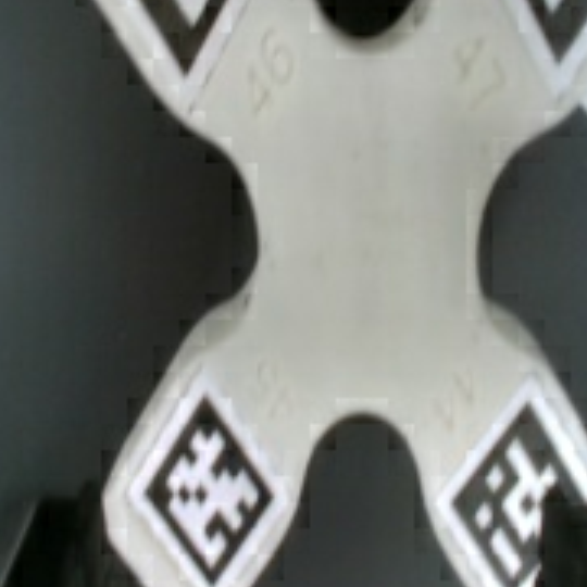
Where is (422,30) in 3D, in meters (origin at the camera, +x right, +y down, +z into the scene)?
(0.022, -0.025, 0.086)

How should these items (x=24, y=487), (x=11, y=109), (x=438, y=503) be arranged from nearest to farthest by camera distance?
(x=438, y=503) → (x=11, y=109) → (x=24, y=487)

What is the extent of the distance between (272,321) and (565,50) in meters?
0.06

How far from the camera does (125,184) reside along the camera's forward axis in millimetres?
136

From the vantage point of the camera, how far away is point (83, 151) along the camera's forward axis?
13.4 centimetres

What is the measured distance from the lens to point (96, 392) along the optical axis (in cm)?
15.0

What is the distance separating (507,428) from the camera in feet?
0.34

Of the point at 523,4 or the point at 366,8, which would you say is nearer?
the point at 523,4

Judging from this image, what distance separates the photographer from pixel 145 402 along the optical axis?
150mm

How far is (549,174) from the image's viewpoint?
13.1 cm

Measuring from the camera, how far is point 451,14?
8.5 cm

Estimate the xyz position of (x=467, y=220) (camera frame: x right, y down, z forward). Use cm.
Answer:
(3.1, -0.7, 9.3)

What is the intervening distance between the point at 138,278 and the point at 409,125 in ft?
0.27

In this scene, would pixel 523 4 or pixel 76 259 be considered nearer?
pixel 523 4

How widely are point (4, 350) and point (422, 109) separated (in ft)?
0.41

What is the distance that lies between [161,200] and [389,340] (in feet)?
0.22

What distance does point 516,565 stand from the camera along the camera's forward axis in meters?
0.11

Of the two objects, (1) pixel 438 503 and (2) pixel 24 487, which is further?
(2) pixel 24 487

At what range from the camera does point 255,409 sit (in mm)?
104

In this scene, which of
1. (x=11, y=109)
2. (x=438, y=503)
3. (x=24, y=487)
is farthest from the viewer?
(x=24, y=487)

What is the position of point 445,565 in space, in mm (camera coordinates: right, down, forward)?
(46, 47, 159)

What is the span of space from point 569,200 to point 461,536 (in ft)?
0.20
